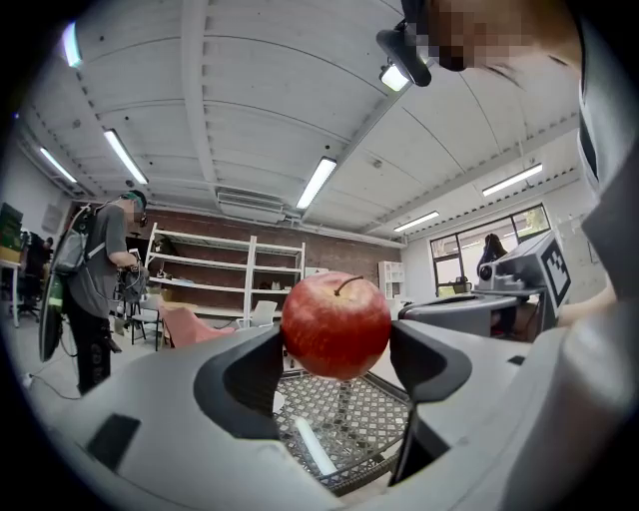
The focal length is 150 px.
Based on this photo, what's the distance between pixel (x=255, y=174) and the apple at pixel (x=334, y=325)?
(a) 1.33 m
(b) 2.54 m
b
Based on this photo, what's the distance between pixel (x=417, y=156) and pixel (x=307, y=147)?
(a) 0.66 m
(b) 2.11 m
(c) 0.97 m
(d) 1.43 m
d
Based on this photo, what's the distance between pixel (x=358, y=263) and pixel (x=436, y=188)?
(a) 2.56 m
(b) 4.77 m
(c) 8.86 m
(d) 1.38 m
a
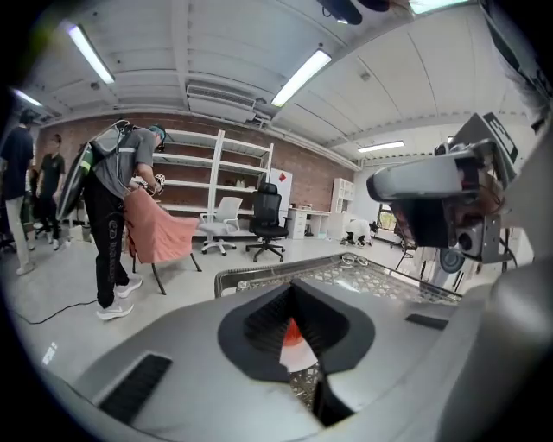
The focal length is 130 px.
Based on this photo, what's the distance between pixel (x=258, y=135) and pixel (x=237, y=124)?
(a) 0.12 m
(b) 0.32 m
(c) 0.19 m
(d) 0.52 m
d
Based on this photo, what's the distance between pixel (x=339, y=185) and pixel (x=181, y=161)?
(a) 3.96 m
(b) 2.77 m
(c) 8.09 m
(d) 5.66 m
a
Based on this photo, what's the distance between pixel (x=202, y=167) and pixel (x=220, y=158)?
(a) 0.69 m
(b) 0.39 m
b
